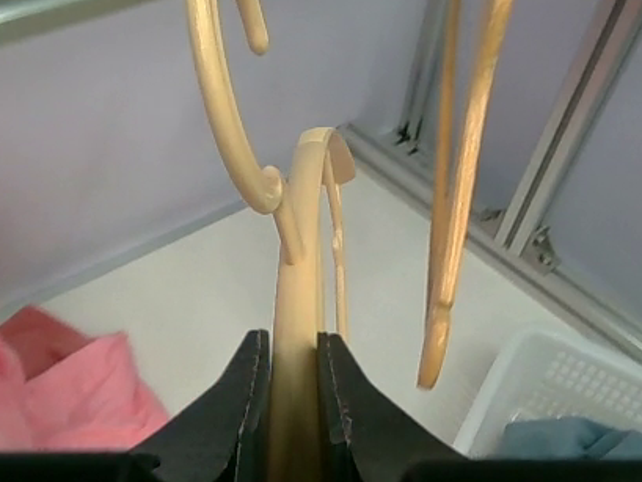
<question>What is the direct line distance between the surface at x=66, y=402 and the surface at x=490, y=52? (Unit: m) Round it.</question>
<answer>Approximately 0.50 metres.</answer>
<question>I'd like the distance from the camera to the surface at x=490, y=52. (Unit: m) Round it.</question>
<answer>Estimated at 0.37 metres.</answer>
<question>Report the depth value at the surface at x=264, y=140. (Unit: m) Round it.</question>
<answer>The depth is 0.83 metres.</answer>
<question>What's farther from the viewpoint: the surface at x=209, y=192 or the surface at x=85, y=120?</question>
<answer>That would be the surface at x=209, y=192.</answer>
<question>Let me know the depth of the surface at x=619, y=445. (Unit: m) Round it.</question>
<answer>Somewhere near 0.55 metres.</answer>
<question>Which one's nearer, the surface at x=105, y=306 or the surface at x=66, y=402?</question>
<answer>The surface at x=66, y=402, by the look of it.</answer>
